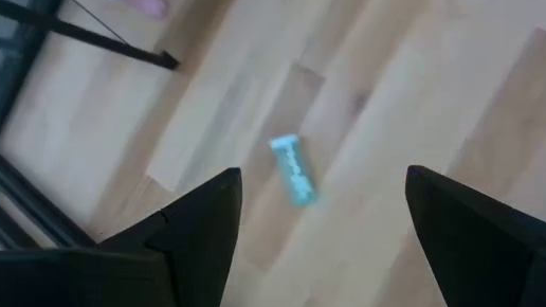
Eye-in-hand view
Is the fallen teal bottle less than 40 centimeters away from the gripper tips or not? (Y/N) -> Y
